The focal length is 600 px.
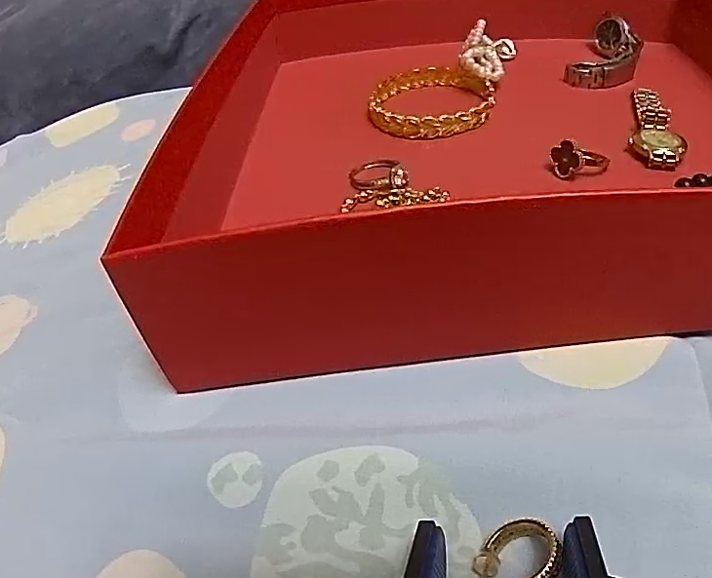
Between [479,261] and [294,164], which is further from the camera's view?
[294,164]

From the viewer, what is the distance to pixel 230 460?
5.70 inches

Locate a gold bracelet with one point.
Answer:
(426,102)

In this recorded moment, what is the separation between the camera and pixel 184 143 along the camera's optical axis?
7.50 inches

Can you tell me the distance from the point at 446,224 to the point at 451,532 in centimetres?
6.6

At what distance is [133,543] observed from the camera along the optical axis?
0.132 m

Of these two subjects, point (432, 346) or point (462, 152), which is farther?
point (462, 152)

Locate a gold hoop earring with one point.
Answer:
(550,560)

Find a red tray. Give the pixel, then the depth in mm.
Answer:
(520, 302), 143 mm

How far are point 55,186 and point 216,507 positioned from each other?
0.212 meters

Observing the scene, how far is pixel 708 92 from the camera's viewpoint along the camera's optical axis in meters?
0.260

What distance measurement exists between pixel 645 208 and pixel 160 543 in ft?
0.445

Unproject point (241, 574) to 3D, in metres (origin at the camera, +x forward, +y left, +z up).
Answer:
(0.122, 0.028, -0.061)

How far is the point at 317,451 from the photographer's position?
0.467ft

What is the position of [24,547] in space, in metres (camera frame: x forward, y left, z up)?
(0.135, 0.093, -0.062)

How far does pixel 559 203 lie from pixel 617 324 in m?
0.045

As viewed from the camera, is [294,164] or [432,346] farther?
[294,164]

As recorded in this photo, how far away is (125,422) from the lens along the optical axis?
16.0 cm

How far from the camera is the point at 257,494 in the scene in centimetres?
13.7

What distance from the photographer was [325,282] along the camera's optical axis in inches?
5.43
